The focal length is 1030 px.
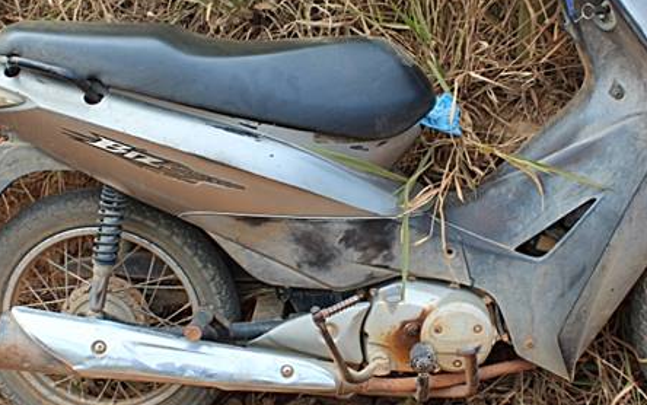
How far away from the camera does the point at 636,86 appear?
2.17 m

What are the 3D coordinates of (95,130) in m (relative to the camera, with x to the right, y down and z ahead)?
(-0.45, -0.14, 2.05)

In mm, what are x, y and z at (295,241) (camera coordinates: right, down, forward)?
(-59, 81, 2174)

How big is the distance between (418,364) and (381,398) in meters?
0.40

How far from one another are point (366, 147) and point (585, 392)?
2.83ft

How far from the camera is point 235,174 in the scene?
80.9 inches

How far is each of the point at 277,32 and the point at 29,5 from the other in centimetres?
62

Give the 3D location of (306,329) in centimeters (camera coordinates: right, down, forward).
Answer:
(-3, 27, 221)

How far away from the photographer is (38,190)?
262cm

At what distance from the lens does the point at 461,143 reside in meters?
2.33

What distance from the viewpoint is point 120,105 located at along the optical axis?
2.05 meters

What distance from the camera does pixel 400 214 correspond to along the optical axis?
2.16m

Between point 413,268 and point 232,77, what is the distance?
0.56 m

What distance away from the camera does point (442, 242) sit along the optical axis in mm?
2190

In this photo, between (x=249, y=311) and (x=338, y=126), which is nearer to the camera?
(x=338, y=126)

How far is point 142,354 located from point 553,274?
34.7 inches

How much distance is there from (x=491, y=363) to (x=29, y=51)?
1.24 m

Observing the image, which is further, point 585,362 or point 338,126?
point 585,362

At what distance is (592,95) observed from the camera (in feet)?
7.36

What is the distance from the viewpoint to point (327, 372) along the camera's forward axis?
2198mm
